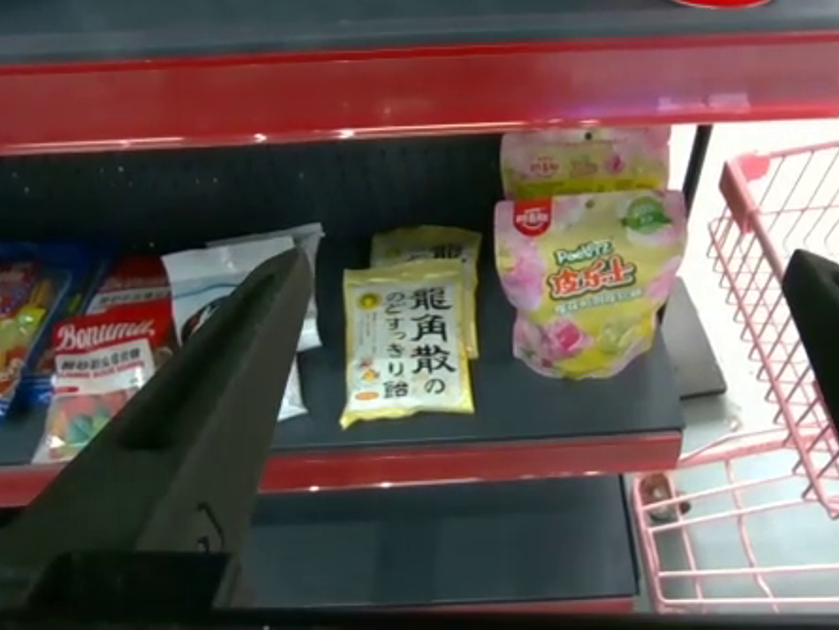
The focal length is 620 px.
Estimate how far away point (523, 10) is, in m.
0.286
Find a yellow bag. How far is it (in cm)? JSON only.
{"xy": [406, 349], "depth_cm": 63.9}
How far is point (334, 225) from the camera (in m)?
0.763
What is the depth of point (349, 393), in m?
0.619
